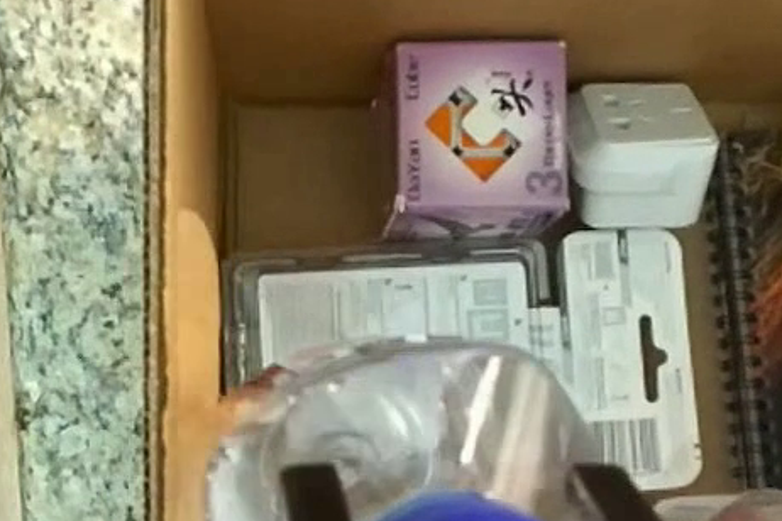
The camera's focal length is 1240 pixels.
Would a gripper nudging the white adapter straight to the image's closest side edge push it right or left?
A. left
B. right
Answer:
B. right
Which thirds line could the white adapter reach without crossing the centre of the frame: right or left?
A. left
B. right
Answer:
B. right
